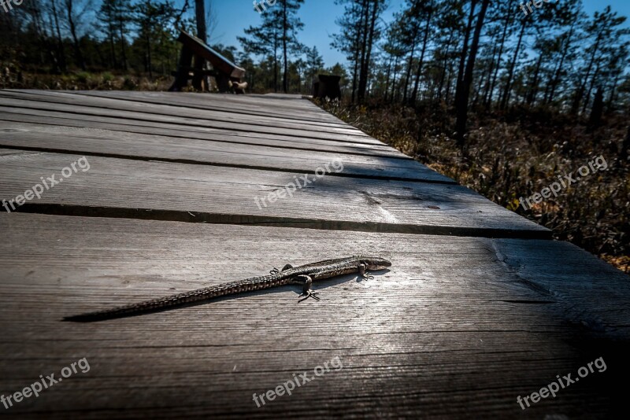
* **the lizard length estimate (millimetres):** 130
* **the lizard depth estimate (millimetres):** 128
